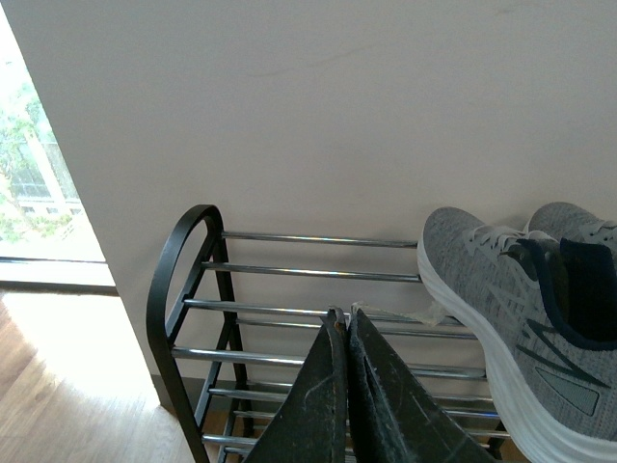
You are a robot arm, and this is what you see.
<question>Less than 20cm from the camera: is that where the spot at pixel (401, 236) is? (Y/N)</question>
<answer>N.</answer>
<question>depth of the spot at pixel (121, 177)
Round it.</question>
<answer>47cm.</answer>
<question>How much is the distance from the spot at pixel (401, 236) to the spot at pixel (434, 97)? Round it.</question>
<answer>18cm.</answer>
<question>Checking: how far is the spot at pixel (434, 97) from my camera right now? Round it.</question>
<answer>40cm.</answer>
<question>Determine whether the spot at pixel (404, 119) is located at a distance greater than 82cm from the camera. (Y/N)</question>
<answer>N.</answer>
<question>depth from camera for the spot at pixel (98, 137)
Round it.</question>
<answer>44cm.</answer>
